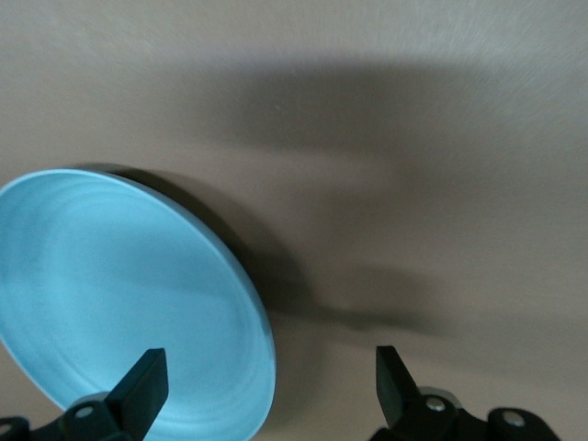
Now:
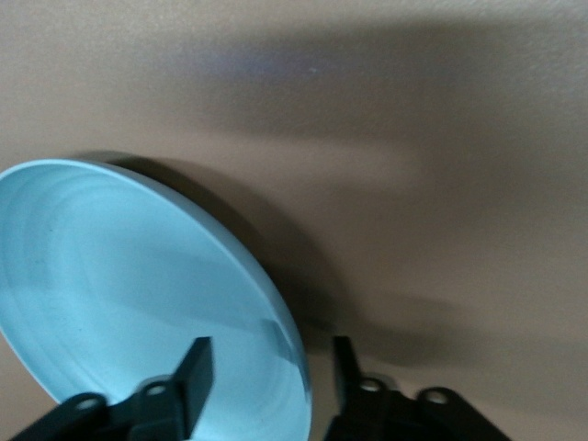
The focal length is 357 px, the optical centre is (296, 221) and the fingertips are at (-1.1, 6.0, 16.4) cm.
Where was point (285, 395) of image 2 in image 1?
[253, 372]
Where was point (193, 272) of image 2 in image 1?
[177, 265]
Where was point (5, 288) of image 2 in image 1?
out of view
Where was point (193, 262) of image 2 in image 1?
[177, 256]
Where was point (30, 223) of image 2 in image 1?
[29, 226]
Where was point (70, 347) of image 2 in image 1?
[56, 341]
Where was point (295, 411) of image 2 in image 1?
[262, 383]
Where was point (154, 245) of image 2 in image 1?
[144, 243]
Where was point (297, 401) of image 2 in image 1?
[263, 375]
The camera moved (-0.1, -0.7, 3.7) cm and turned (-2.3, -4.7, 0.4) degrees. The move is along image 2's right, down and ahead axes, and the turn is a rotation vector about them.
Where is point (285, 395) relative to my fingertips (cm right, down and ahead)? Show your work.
Same point in image 1: (253, 372)
Lens distortion: small
With the camera's turn undone = (253, 372) rotated by (2.3, 4.7, -0.4) degrees = (284, 355)
Shift in y = 355 - 395 = -40 px
Pixels from centre = 355 - 221 = 134 px
Depth = (focal length * move down - pixels from centre * move ahead) / shift = (357 * (-0.7) - 134 * 3.7) / (-40) = (-249.9 - 495.8) / (-40) = -745.7 / (-40) = 18.6 cm
Right of the camera = (x - centre x) * depth / focal length = (285 - 296) * 18.6 / 357 = -0.6 cm
Down from the camera = (y - centre y) * depth / focal length = (395 - 221) * 18.6 / 357 = 9.1 cm
Offset = (right, down, depth) - fingertips = (-0.6, 9.1, 18.6) - (-1.1, 6.0, 16.4) = (0.5, 3.1, 2.2) cm
Between the fingers? no
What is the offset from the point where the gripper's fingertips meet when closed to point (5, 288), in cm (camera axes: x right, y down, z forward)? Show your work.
Same point in image 1: out of view, so can't triangulate
Estimated depth ~ 21.5 cm
Right of the camera ~ -17.7 cm
Down from the camera ~ 4.1 cm
Offset = (right, down, depth) - fingertips = (-17.7, 4.1, 21.5) - (-1.1, 6.0, 16.4) = (-16.6, -1.9, 5.1) cm
Between the fingers? no
